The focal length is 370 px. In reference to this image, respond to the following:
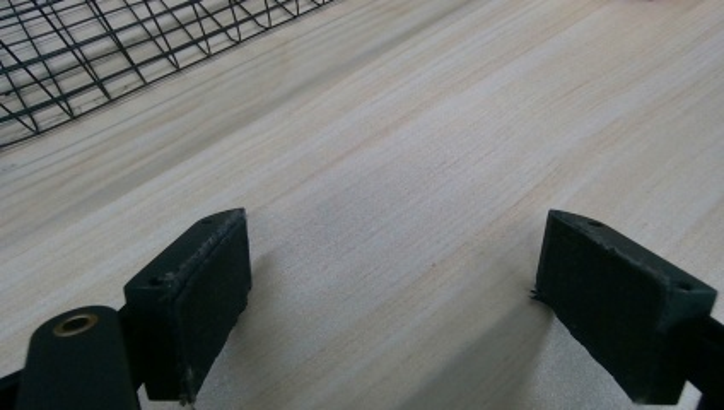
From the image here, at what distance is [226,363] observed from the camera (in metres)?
0.097

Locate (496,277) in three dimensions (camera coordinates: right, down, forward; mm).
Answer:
(39, 21, 108)

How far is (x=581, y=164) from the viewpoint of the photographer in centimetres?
12.7

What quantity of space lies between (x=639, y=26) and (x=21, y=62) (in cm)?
24.8

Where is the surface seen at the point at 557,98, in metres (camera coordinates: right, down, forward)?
(0.074, -0.041, 0.140)

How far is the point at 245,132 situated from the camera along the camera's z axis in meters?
0.132

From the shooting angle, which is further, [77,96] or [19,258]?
[77,96]

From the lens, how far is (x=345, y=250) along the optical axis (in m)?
0.112

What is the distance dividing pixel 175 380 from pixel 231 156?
81 mm

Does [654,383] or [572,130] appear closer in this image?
[654,383]

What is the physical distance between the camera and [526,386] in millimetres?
95

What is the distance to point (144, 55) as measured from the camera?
0.491ft

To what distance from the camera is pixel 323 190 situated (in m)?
0.121

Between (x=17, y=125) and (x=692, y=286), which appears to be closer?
(x=692, y=286)

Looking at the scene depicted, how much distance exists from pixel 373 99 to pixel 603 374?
0.357ft

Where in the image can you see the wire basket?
[103, 52]

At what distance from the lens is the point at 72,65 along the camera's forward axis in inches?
5.80

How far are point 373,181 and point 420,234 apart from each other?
0.078 ft
